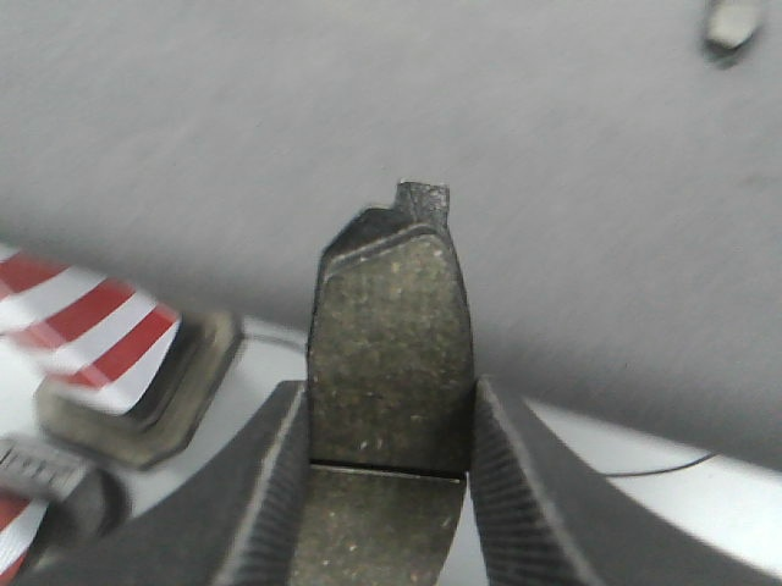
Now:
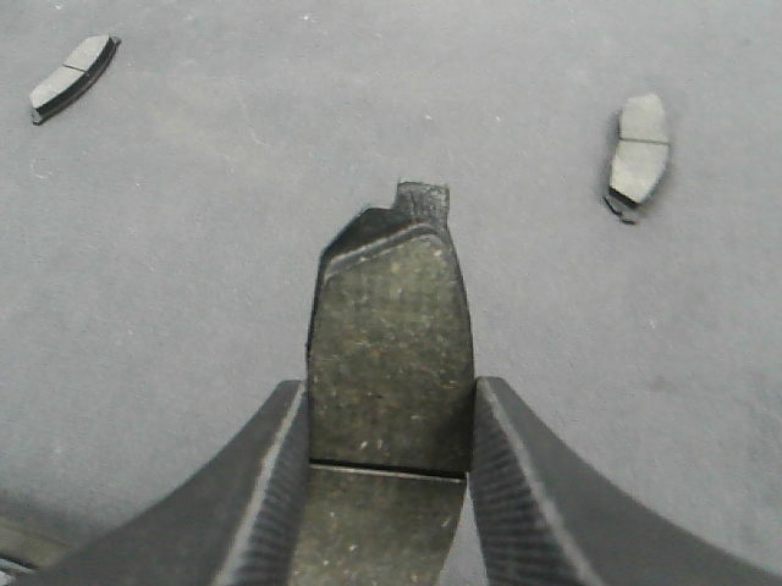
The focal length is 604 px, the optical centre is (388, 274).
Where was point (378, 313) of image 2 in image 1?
moved
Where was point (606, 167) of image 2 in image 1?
[706, 25]
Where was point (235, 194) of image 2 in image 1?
[370, 45]
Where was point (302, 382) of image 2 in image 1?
on the gripper
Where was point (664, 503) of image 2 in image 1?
[757, 265]
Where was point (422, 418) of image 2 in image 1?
moved
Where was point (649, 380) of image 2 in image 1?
[745, 180]
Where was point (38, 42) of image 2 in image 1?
out of view
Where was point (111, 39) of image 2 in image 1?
out of view
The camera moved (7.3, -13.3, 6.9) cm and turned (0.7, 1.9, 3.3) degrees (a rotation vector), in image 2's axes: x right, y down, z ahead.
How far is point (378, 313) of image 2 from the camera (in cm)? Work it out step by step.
Same point in image 1: it moved, so can't triangulate
Estimated depth ~ 11.7 cm
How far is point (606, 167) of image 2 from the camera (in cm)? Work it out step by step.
Same point in image 1: (706, 25)
Lens distortion: small
Without the rotation = (706, 25) rotated by (-0.7, -1.9, -3.3) degrees = (665, 21)
Parallax in y = 21 - 167 = -146 px
Pixels from centre = 21 - 274 = -253 px
Depth = (focal length * move down - pixels from centre * move ahead) / parallax = (604 * (-13.3) - (-253) * 6.9) / (-146) = (-8033.2 - (-1745.7)) / (-146) = -6287.5 / (-146) = 43.1 cm
